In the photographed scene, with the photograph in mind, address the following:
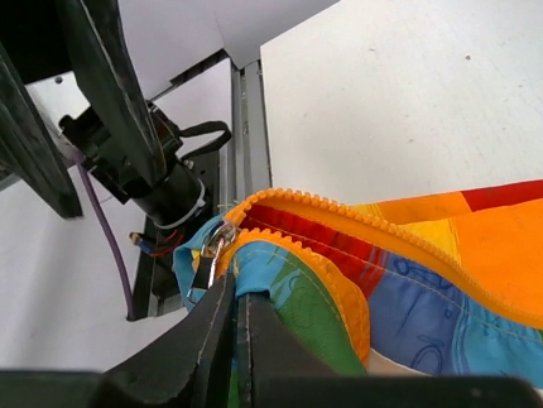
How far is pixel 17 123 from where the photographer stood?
0.467 feet

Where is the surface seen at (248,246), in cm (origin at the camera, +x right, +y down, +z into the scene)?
(-0.7, 1.3, 14.4)

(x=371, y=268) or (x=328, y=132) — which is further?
(x=328, y=132)

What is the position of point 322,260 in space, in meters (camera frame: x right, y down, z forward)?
(0.015, 0.017, 0.150)

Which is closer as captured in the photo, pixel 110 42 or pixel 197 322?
pixel 197 322

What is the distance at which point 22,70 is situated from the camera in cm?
19.1

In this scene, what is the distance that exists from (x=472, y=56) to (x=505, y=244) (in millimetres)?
227

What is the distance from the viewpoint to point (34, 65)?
19.3 centimetres

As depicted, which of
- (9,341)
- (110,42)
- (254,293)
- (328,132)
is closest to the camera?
(254,293)

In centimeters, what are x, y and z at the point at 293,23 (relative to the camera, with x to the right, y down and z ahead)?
(3.1, -25.7, 72.1)

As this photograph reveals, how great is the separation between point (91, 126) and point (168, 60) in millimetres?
368

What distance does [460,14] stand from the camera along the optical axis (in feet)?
1.68

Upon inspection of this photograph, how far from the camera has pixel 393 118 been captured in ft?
1.51

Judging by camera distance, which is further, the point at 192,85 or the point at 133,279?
the point at 192,85

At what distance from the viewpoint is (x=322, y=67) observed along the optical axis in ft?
1.91

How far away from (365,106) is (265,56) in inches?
9.27

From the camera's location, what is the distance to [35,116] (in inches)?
5.76

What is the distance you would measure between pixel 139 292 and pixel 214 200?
12.0 cm

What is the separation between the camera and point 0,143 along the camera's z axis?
0.554ft

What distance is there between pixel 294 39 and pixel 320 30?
36 mm

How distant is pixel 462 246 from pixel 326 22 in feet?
1.42

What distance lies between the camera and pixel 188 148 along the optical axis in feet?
2.01

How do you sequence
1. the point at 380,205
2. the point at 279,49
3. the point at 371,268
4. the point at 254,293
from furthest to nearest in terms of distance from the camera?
the point at 279,49 > the point at 380,205 > the point at 371,268 > the point at 254,293
